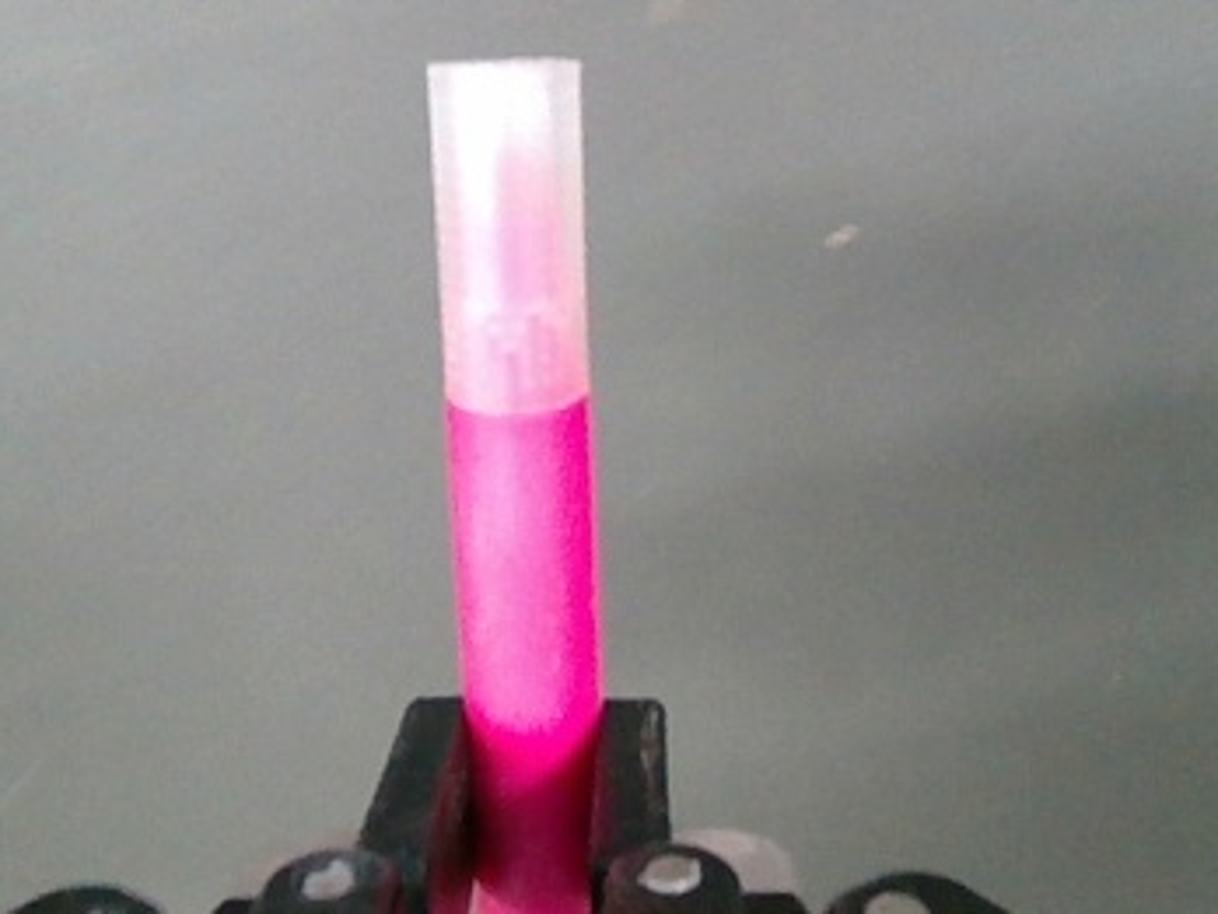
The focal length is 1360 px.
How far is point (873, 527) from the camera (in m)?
0.374
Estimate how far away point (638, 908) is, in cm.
11.4
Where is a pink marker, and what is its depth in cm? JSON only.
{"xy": [509, 117], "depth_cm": 13.4}
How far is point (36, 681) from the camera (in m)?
0.376
